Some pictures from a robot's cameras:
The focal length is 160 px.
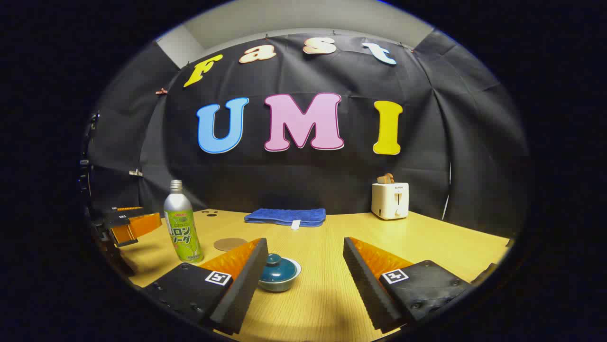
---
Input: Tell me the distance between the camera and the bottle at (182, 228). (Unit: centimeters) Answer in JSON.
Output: {"estimate_cm": 20.0}
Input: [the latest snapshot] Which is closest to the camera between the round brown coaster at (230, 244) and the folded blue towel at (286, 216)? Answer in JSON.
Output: {"estimate": "round brown coaster"}
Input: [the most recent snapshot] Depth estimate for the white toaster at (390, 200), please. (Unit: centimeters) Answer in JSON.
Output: {"estimate_cm": 55.1}
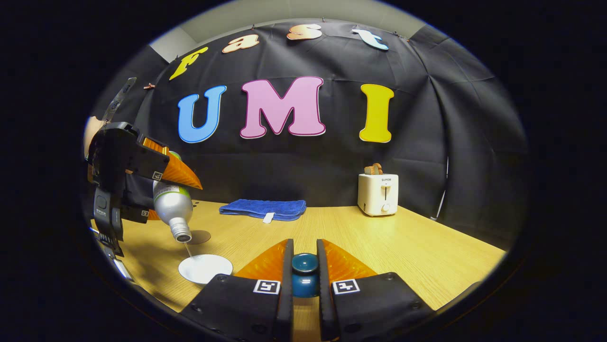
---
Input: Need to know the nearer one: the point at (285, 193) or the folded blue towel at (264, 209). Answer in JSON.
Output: {"estimate": "folded blue towel at (264, 209)"}
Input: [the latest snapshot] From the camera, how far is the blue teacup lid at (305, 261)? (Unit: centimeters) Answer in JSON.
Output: {"estimate_cm": 9.8}
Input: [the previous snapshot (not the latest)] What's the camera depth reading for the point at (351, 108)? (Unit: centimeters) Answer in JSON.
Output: {"estimate_cm": 68.1}
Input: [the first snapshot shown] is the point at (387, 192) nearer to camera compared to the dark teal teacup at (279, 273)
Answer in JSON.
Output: {"estimate": false}
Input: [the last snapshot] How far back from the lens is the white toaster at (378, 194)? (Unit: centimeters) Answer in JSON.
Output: {"estimate_cm": 49.7}
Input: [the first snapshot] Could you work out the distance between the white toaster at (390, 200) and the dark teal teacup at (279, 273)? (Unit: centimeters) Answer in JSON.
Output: {"estimate_cm": 54.7}
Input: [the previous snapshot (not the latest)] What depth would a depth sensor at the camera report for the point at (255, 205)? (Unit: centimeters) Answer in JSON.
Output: {"estimate_cm": 80.0}
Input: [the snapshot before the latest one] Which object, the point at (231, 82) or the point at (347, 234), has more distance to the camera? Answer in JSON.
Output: {"estimate": "point at (231, 82)"}
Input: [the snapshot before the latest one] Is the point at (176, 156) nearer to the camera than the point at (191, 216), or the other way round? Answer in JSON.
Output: {"estimate": "point at (191, 216)"}
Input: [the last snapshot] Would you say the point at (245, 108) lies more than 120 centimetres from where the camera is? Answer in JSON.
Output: {"estimate": false}
